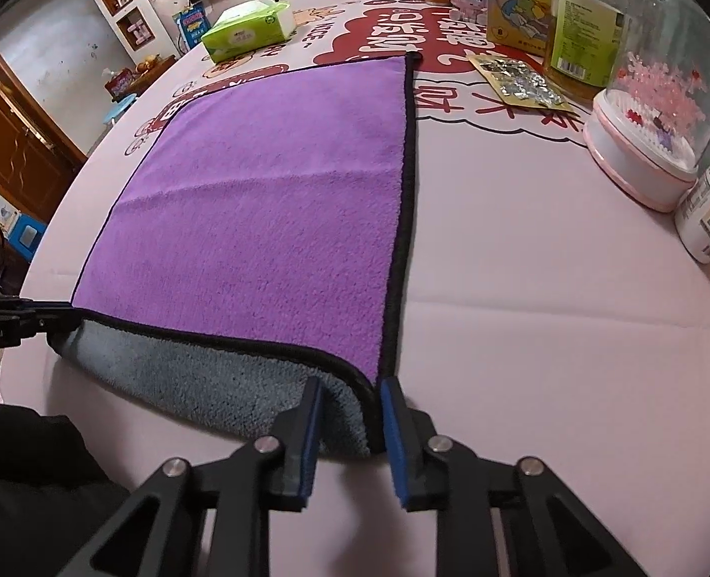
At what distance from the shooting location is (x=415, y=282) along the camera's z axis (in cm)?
15.2

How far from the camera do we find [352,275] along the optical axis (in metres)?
0.155

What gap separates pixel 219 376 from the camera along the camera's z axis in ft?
0.447

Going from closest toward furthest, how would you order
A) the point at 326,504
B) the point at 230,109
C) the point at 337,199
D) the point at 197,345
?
the point at 326,504 → the point at 197,345 → the point at 337,199 → the point at 230,109

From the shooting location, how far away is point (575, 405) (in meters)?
0.112

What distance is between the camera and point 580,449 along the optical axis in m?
0.102

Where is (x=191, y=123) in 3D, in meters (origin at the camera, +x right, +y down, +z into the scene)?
(-0.179, -0.186, 0.269)

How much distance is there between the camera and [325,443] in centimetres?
11.4

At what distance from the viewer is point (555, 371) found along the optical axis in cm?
12.1

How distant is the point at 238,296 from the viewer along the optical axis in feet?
0.532

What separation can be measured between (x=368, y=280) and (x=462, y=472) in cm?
10.6

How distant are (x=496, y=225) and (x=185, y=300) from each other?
0.190 meters

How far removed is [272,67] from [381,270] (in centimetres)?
33.4

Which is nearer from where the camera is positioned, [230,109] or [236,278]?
[236,278]

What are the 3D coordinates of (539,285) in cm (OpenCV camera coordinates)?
(9.7, -0.3, 14.0)

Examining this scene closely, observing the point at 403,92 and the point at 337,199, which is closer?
the point at 337,199

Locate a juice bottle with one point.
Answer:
(586, 30)

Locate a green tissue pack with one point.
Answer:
[249, 30]

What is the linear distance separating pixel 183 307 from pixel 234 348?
0.055 metres

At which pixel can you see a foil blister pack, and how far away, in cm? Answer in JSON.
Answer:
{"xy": [521, 80], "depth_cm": 20.9}
